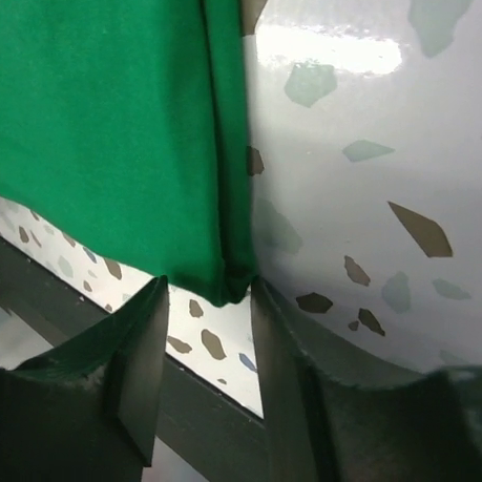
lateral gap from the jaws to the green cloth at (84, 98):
left 4 cm
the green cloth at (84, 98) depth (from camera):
14 cm
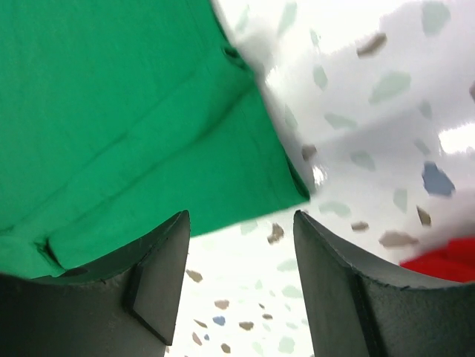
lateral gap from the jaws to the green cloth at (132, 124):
left 9 cm
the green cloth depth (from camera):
23 cm
